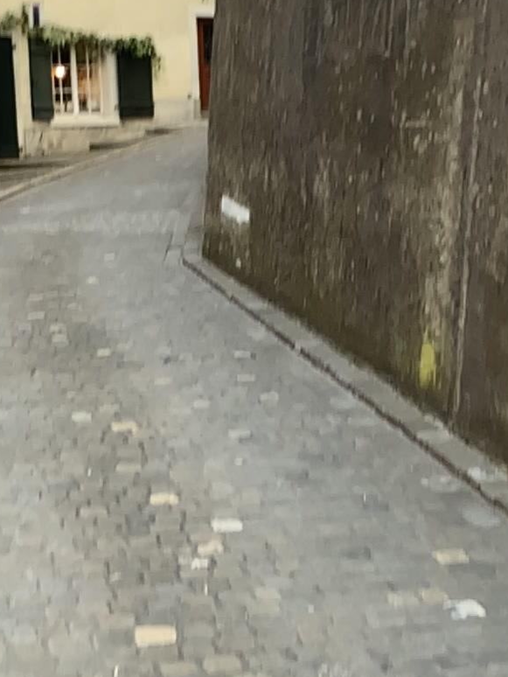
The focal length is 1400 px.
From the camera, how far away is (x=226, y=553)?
4273mm

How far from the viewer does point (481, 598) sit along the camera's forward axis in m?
3.91

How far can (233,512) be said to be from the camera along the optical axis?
15.2ft

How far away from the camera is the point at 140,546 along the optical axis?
4322mm
